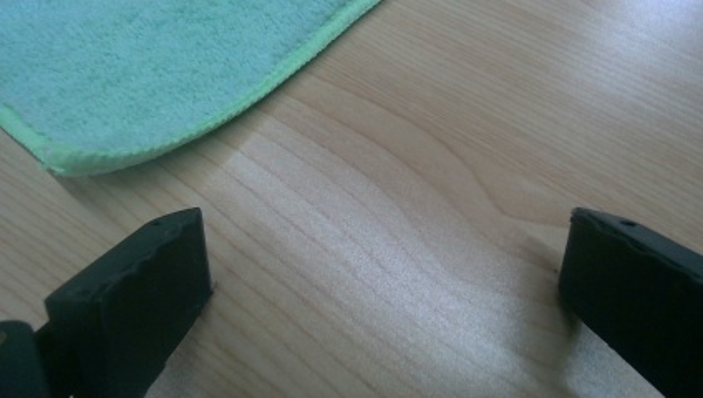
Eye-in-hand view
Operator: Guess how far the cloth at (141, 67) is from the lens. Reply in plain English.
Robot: The cloth at (141, 67) has a depth from the camera of 13.0cm.
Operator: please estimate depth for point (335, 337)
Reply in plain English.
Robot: In this image, the depth of point (335, 337) is roughly 9.1cm.
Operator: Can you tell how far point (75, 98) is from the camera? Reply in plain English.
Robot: The z-distance from the camera to point (75, 98) is 12.2cm.
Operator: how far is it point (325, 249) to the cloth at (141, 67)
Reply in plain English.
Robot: The 3D distance between point (325, 249) and the cloth at (141, 67) comes to 9.7cm.
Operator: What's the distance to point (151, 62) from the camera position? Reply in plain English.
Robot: As far as I can tell, point (151, 62) is 13.1cm from the camera.
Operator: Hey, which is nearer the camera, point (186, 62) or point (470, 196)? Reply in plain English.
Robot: Of point (470, 196) and point (186, 62), the one nearer the lens is point (470, 196).
